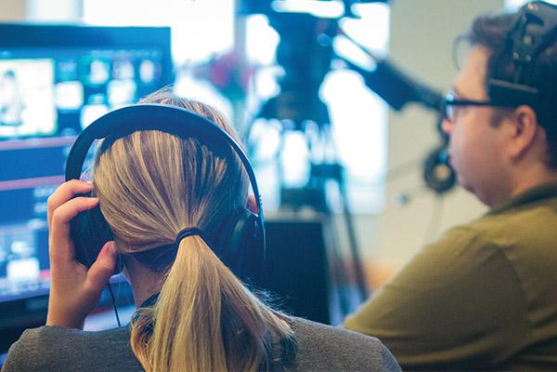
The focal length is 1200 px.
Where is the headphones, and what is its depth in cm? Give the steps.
Position in the image: (185, 126)
Opposite edges: (81, 134), (265, 249)
Size in pixels = sqrt((265 - 81)^2 + (249 - 134)^2) = 217 px
True size: about 20.5 cm
Distance from the camera = focal length * true size / size in pixels = 1200 * 20.5 / 217 = 113.4 cm
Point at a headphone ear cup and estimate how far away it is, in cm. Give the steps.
Position in the image: (90, 235)
Opposite edges: (86, 194), (92, 264)
Size in pixels = sqrt((92 - 86)^2 + (264 - 194)^2) = 70 px
True size: about 6.7 cm
Distance from the camera = focal length * true size / size in pixels = 1200 * 6.7 / 70 = 114.9 cm
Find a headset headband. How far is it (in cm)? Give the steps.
Position in the image: (162, 124)
Opposite edges: (86, 127), (244, 153)
Size in pixels = sqrt((244 - 86)^2 + (153 - 127)^2) = 160 px
True size: about 14.9 cm
Distance from the camera = focal length * true size / size in pixels = 1200 * 14.9 / 160 = 111.8 cm
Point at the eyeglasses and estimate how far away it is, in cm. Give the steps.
Position in the image: (458, 103)
Opposite edges: (444, 107), (513, 105)
Size in pixels = sqrt((513 - 444)^2 + (107 - 105)^2) = 69 px
True size: about 9.3 cm
Distance from the camera = focal length * true size / size in pixels = 1200 * 9.3 / 69 = 161.7 cm
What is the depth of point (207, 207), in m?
1.110
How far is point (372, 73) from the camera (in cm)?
197.8
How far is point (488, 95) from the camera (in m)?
1.546
